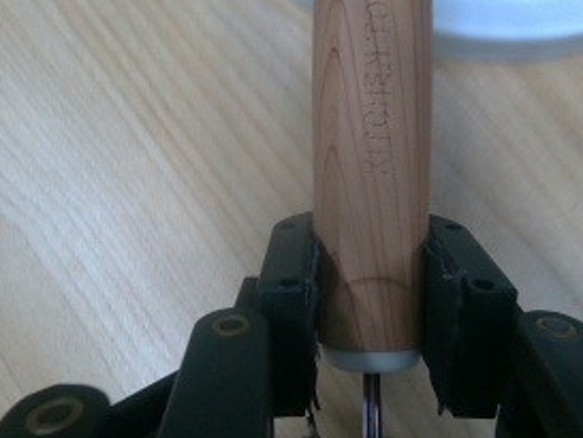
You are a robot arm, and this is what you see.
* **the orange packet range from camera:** orange packet not visible
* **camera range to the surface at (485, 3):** 13.4 cm
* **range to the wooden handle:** 8.8 cm
